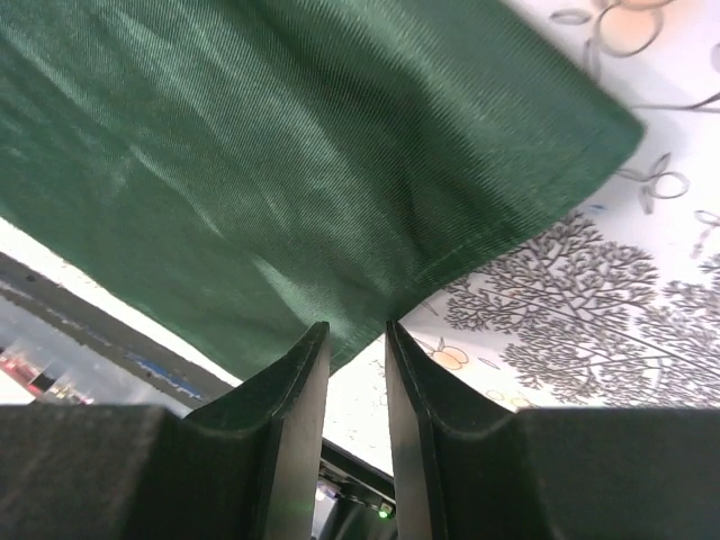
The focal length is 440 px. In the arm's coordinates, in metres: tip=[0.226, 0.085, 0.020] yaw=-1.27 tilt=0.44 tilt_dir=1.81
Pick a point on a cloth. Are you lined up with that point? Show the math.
Cloth: at (261, 169)
Going straight down, the gripper lands at: (366, 313)
Error right in the picture ≈ -0.034 m
Error up in the picture ≈ 0.050 m
Picture right, in the arm's axes = (cos(yaw), sin(yaw)) = (cos(-1.27), sin(-1.27)) = (0.296, -0.955)
Picture up, in the arm's axes = (-sin(yaw), cos(yaw)) = (0.955, 0.296)
Move = error right × picture right + error up × picture up = -0.034 × (0.296, -0.955) + 0.050 × (0.955, 0.296) = (0.038, 0.047) m
Target = tip + move = (0.226, 0.085) + (0.038, 0.047) = (0.264, 0.132) m
Distance to move = √(0.038² + 0.047²) = 0.060 m
Lined up (within 0.02 m)? 0.060 ≥ 0.02, so no
